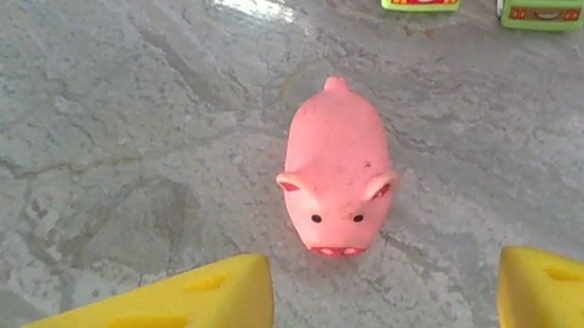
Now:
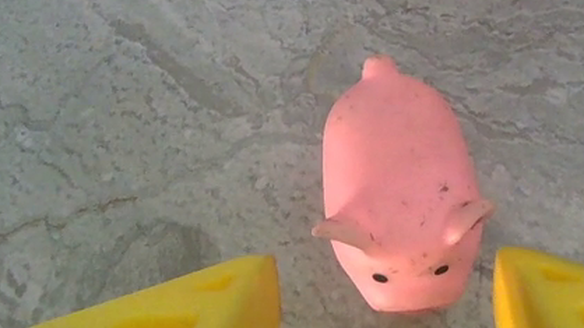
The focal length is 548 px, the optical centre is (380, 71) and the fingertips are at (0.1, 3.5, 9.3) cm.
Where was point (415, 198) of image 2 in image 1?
[347, 168]
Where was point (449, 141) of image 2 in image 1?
[376, 137]
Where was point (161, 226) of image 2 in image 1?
[158, 181]
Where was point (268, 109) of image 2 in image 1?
[251, 109]
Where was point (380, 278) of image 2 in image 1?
[316, 218]
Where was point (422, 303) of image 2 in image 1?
[342, 242]
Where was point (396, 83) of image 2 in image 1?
[346, 94]
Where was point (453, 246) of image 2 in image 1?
[368, 201]
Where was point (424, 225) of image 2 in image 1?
[350, 185]
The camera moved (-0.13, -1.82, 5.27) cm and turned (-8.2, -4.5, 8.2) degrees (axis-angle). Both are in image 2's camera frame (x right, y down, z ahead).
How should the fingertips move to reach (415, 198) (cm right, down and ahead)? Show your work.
Match in image 1: (347, 168)
Lens distortion: small
Without the rotation = (347, 168) rotated by (8.2, 4.5, -8.2) degrees = (399, 89)
Disparity in y = 89 − 198 = -109 px
Pixels from centre = 89 − 71 = 18 px
Depth = (focal length × move down − pixels from centre × move ahead) / disparity = (548 × (-1.82) − 18 × 5.27) / (-109) = (-997.36 − 94.86) / (-109) = -1092.22 / (-109) = 10.0 cm
Right of the camera = (x − centre x) × depth / focal length = (415 − 380) × 10.0 / 548 = 0.6 cm
Down from the camera = (y − centre y) × depth / focal length = (198 − 71) × 10.0 / 548 = 2.3 cm
From the fingertips = (right, down, depth) − fingertips = (0.6, 2.3, 10.0) − (0.1, 3.5, 9.3) = (0.5, -1.2, 0.7) cm
Between the fingers? maybe
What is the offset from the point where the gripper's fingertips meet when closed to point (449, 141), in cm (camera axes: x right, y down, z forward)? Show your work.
Match in image 1: (376, 137)
Lens distortion: small
Without the rotation = (376, 137) rotated by (8.2, 4.5, -8.2) degrees = (423, 55)
Disparity in y = 55 − 141 = -86 px
Pixels from centre = 55 − 71 = -16 px
Depth = (focal length × move down − pixels from centre × move ahead) / disparity = (548 × (-1.82) − (-16) × 5.27) / (-86) = (-997.36 − (-84.32)) / (-86) = -913.04 / (-86) = 10.6 cm
Right of the camera = (x − centre x) × depth / focal length = (449 − 380) × 10.6 / 548 = 1.3 cm
Down from the camera = (y − centre y) × depth / focal length = (141 − 71) × 10.6 / 548 = 1.4 cm
From the fingertips = (right, down, depth) − fingertips = (1.3, 1.4, 10.6) − (0.1, 3.5, 9.3) = (1.2, -2.1, 1.3) cm
Between the fingers? no
